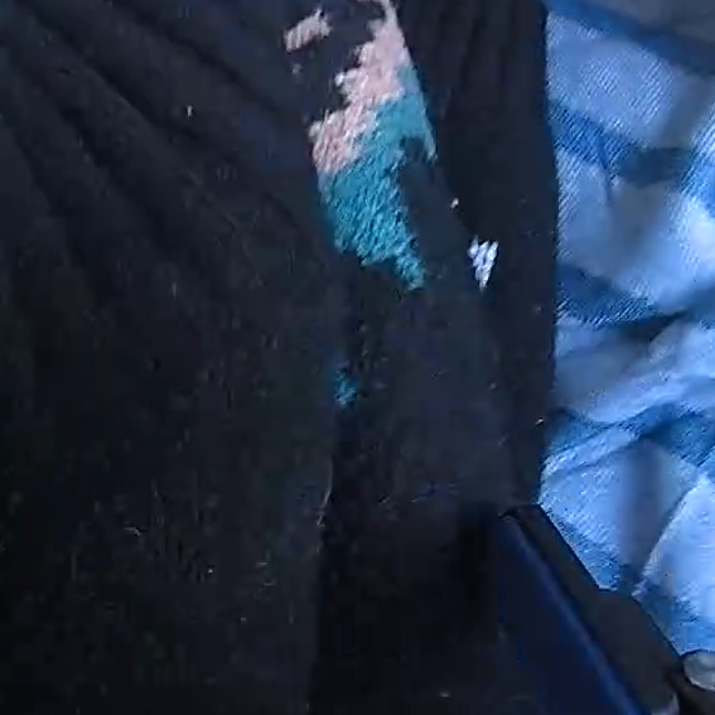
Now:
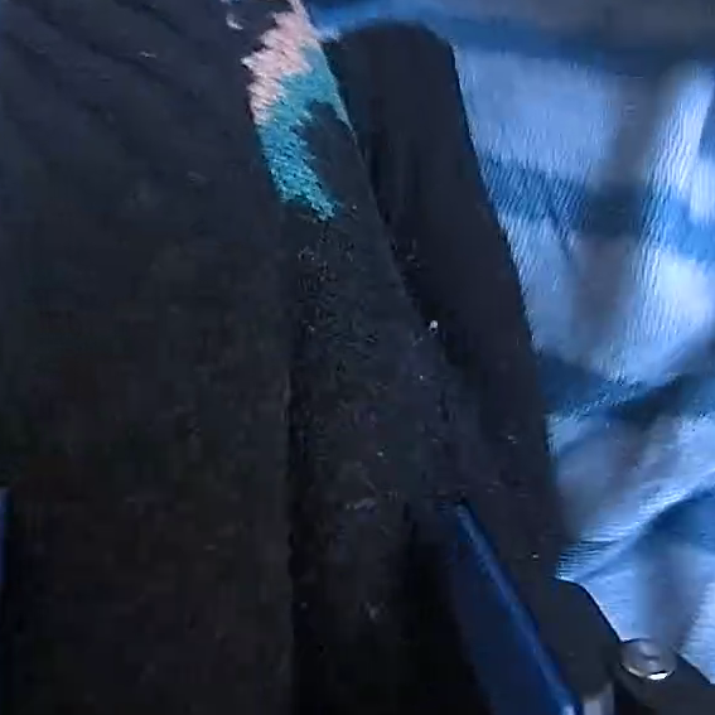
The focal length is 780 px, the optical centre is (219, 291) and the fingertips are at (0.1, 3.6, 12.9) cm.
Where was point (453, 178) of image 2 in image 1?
[527, 115]
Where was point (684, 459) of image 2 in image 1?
[685, 359]
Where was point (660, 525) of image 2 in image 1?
[648, 435]
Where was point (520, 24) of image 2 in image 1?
[608, 6]
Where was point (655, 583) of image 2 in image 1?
[637, 483]
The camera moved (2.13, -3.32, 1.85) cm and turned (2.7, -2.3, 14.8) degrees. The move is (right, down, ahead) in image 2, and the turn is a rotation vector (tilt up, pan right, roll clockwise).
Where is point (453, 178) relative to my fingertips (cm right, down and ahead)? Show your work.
In image 1: (527, 115)
Lens distortion: too large to triangulate
Depth ≈ 15.6 cm
Right of the camera ≈ 4.9 cm
Down from the camera ≈ -2.4 cm
Offset = (right, down, depth) - fingertips = (4.9, -2.4, 15.6) - (0.1, 3.6, 12.9) = (4.8, -6.0, 2.7) cm
If I closed now, would that point be between the fingertips? no
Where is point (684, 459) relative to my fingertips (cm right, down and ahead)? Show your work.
In image 1: (685, 359)
Lens distortion: too large to triangulate
Depth ≈ 12.6 cm
Right of the camera ≈ 8.8 cm
Down from the camera ≈ 3.2 cm
Offset = (right, down, depth) - fingertips = (8.8, 3.2, 12.6) - (0.1, 3.6, 12.9) = (8.7, -0.4, -0.3) cm
If I closed now, would that point be between the fingertips? no
